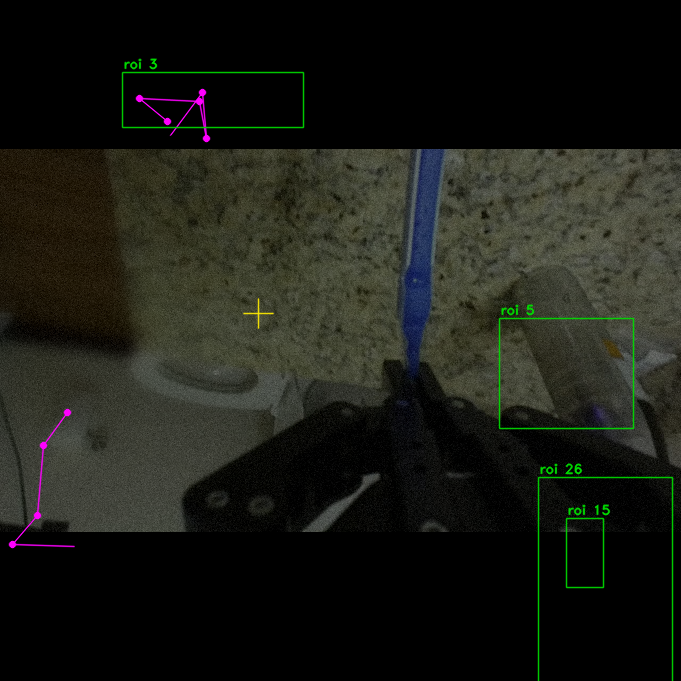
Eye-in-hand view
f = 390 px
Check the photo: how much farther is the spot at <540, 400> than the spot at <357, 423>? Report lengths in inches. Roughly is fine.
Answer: 12 inches
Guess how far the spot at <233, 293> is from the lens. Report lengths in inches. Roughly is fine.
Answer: 13 inches
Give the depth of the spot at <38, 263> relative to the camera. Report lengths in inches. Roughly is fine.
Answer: 62 inches
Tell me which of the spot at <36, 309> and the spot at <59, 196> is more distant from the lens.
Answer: the spot at <36, 309>
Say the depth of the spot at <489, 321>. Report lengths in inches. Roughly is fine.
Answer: 14 inches
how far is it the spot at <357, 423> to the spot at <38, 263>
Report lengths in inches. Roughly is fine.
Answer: 77 inches
